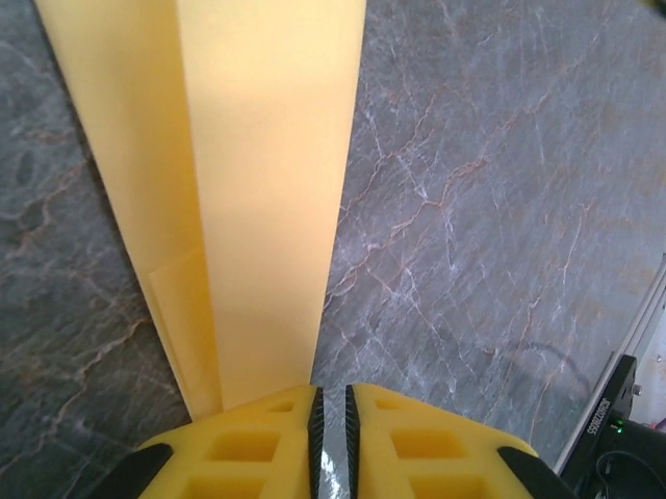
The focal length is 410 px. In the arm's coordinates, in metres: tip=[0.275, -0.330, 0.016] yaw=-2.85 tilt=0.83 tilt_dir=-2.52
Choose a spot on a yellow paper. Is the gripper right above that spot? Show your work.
Yellow paper: pixel (213, 104)
Spot straight below the gripper: (315, 392)
Error right in the image ≈ -0.024 m
Error up in the image ≈ 0.064 m
Image right, in the arm's axes = (cos(yaw), sin(yaw)) = (cos(-2.85), sin(-2.85)) = (-0.958, -0.287)
Image up, in the arm's axes = (-sin(yaw), cos(yaw)) = (0.287, -0.958)
Move = error right × image right + error up × image up = -0.024 × (-0.958, -0.287) + 0.064 × (0.287, -0.958) = (0.041, -0.054) m
Goal = tip + move = (0.275, -0.330) + (0.041, -0.054) = (0.316, -0.384) m
Distance to move = √(0.041² + (-0.054)²) = 0.068 m
Lined up (within 0.02 m)? 0.068 ≥ 0.02, so no
